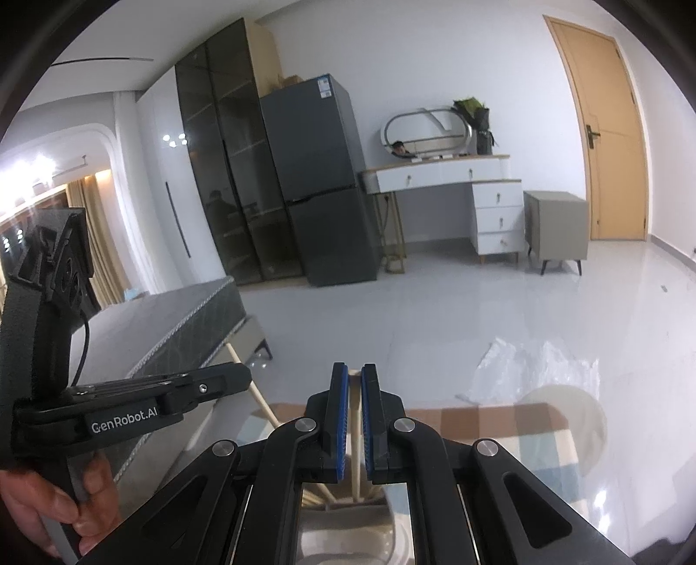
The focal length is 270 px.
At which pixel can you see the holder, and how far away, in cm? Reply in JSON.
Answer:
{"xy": [348, 522], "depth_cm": 18.4}

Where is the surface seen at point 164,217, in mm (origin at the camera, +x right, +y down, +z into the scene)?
(-1836, -822, 2018)

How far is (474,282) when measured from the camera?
1497mm

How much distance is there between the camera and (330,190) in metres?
1.53

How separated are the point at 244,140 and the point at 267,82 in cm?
50.6

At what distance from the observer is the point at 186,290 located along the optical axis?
1.10m

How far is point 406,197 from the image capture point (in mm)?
1981

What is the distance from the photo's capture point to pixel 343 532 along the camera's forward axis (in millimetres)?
194

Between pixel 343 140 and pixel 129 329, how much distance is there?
4.892ft

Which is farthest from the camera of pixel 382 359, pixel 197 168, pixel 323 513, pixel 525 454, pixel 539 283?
pixel 197 168

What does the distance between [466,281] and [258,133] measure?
171.0cm

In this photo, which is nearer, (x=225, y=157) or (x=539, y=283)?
(x=539, y=283)

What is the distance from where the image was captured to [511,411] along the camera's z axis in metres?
0.36

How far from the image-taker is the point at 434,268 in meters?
1.78

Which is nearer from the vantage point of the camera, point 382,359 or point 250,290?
point 382,359

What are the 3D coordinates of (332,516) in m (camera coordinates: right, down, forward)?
(-0.020, 0.188, 0.179)

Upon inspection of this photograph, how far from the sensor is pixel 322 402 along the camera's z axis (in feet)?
0.32

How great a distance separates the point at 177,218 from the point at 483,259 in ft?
8.48

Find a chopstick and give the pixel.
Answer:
[355, 435]
